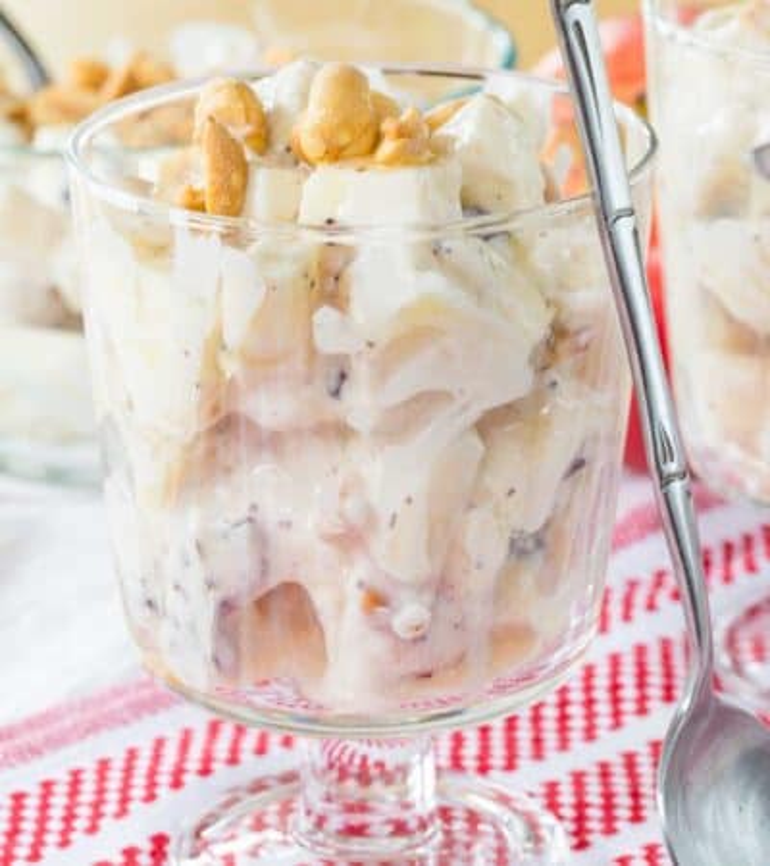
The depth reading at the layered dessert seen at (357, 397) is 0.432 meters.
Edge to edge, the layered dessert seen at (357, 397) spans 0.075 meters.
